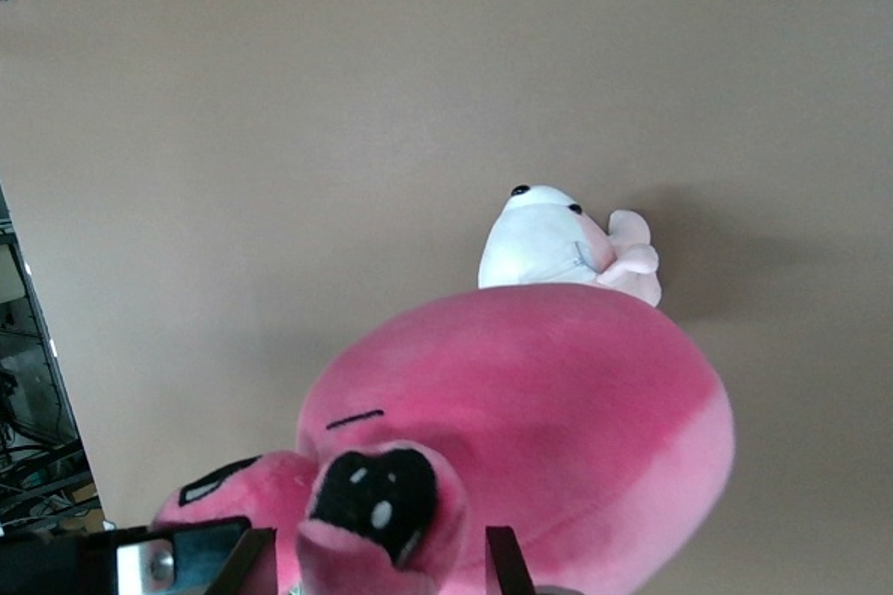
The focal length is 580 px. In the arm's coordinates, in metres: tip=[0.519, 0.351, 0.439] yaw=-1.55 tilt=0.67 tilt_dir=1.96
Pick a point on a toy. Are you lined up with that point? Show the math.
Toy: at (534, 414)
Spot straight below the gripper: (379, 552)
Error right in the picture ≈ 0.017 m
Error up in the picture ≈ 0.024 m
Picture right, in the arm's axes = (cos(yaw), sin(yaw)) = (cos(-1.55), sin(-1.55)) = (0.021, -1.000)
Picture up, in the arm's axes = (-sin(yaw), cos(yaw)) = (1.000, 0.021)
Move = error right · picture right + error up · picture up = 0.017 · (0.021, -1.000) + 0.024 · (1.000, 0.021) = (0.024, -0.016) m
Target = tip + move = (0.519, 0.351) + (0.024, -0.016) = (0.543, 0.335) m
Distance to move = √(0.024² + (-0.016)²) = 0.029 m
Lined up (within 0.02 m)? 0.029 ≥ 0.02, so no
